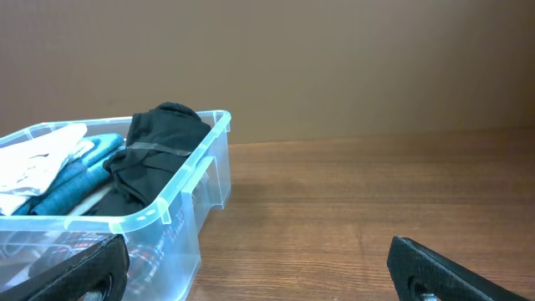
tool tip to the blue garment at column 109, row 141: 38.0 centimeters.
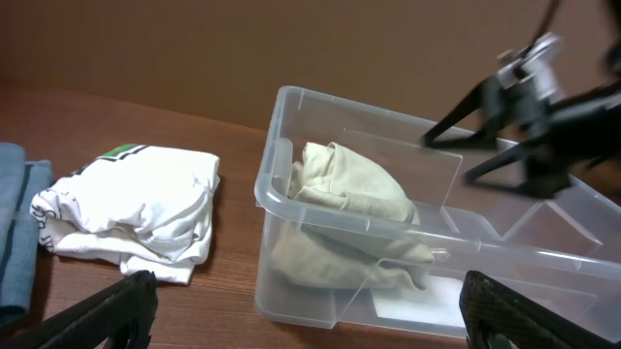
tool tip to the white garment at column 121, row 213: 24.6 centimeters.
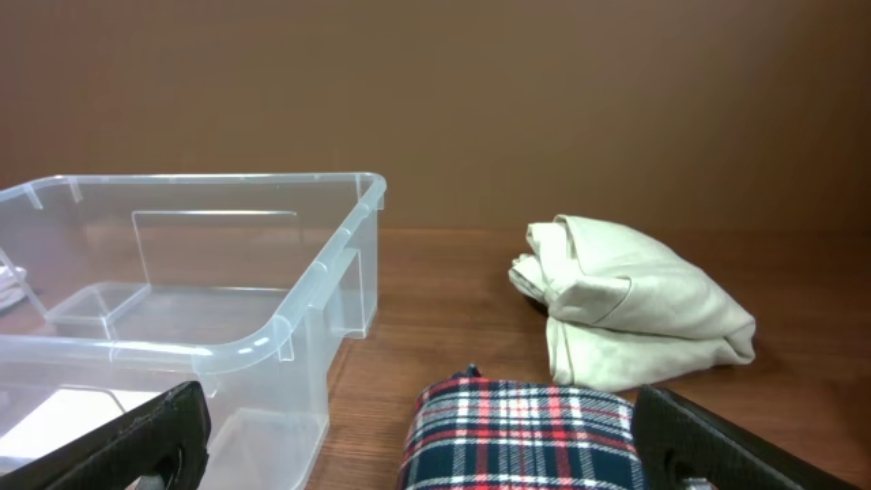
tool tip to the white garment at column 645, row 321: 29.5 centimeters.
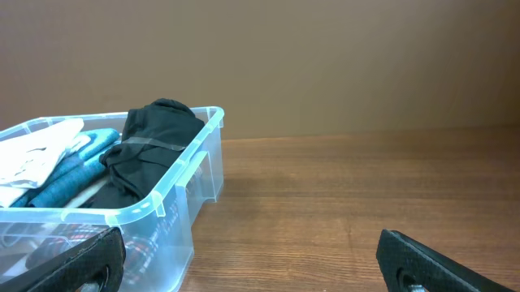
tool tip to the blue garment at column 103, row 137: 37.8 centimeters.
